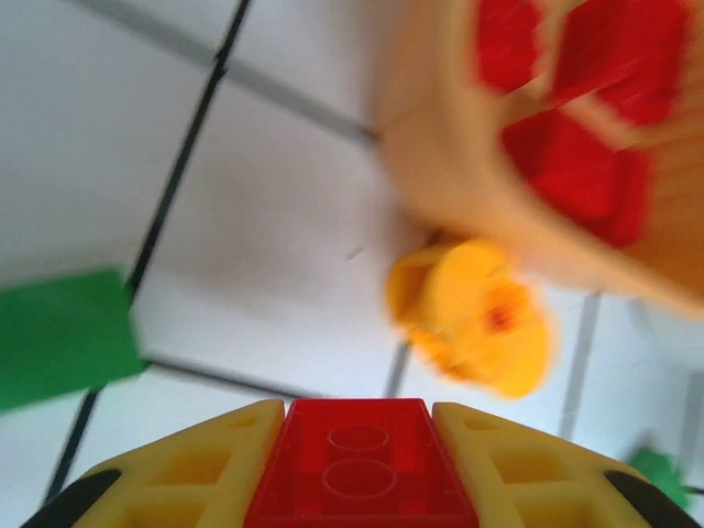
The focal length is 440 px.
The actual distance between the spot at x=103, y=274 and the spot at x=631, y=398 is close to 25 cm.
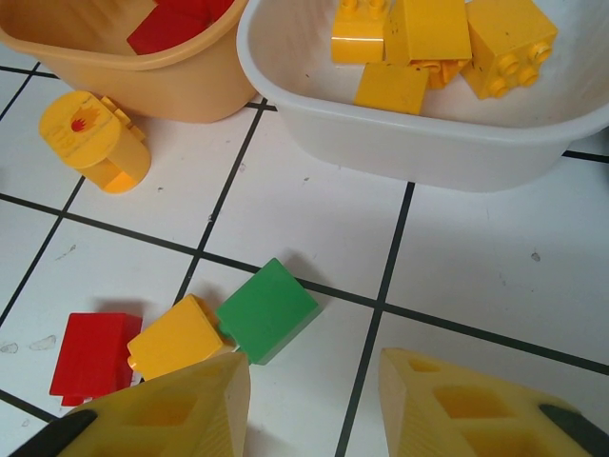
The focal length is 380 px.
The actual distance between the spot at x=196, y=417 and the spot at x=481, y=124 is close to 20 cm.
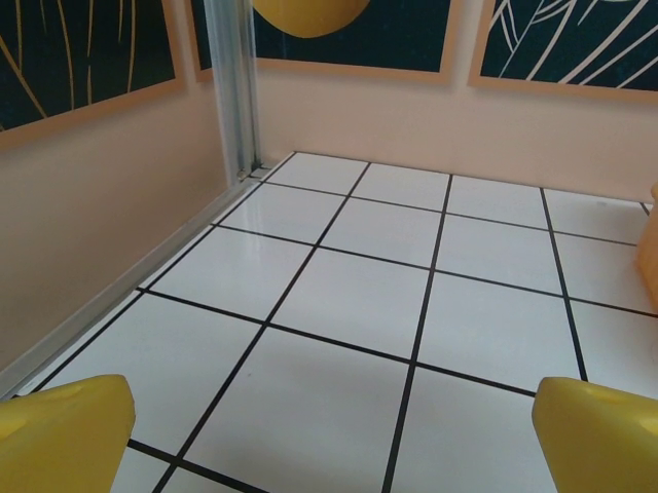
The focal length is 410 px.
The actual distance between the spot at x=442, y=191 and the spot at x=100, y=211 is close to 34 cm.
